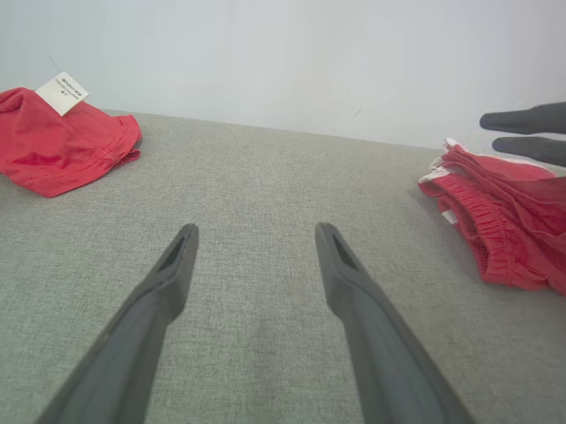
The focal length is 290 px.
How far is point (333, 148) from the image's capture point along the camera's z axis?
38.6cm

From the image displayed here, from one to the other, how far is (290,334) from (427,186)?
0.708 ft

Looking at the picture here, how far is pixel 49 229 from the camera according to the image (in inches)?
7.19

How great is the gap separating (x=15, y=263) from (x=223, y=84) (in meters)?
0.476

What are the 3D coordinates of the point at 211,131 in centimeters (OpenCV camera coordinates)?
(-9.3, -10.4, 36.3)

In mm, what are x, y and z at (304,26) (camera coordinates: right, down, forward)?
(37, -326, 511)

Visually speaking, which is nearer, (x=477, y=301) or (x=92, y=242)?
(x=92, y=242)

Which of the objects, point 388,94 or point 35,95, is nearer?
point 35,95

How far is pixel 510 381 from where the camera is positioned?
17.4cm

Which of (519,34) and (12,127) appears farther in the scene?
(519,34)

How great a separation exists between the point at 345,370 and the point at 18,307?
0.189m

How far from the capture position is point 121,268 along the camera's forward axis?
17.1 centimetres

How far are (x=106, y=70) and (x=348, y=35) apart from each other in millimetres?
446

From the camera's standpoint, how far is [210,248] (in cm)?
19.8

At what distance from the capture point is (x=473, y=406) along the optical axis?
159 millimetres

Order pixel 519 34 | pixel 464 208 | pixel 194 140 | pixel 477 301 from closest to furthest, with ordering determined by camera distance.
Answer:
pixel 477 301 → pixel 464 208 → pixel 194 140 → pixel 519 34

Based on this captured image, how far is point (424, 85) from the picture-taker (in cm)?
59.3

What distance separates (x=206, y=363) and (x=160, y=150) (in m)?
0.231

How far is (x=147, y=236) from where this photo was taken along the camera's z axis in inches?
7.67

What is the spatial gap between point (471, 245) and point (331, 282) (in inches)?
8.52

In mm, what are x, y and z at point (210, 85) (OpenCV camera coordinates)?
(-138, -243, 538)

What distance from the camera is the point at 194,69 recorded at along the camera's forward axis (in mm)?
520

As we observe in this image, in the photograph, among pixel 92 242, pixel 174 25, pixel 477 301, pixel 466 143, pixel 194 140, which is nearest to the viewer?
pixel 92 242
